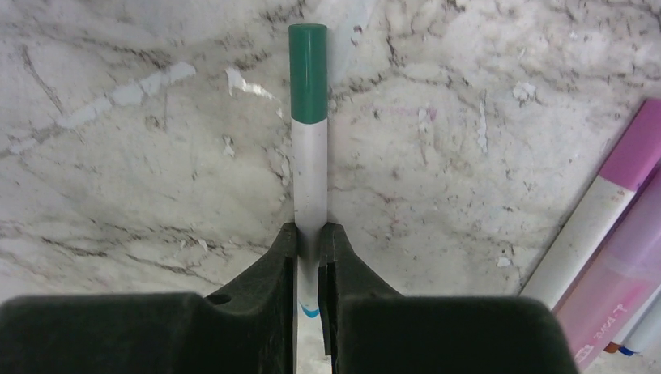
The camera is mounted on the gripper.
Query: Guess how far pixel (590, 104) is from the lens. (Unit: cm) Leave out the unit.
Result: 12.1
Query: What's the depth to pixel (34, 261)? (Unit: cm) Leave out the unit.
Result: 17.1
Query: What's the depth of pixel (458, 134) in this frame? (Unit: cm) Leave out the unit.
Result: 12.9
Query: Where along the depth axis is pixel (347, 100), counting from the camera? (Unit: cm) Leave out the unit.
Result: 12.6
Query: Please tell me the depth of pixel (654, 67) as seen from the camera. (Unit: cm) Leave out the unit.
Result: 11.4
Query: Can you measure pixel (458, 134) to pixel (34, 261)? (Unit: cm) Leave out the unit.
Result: 20.5
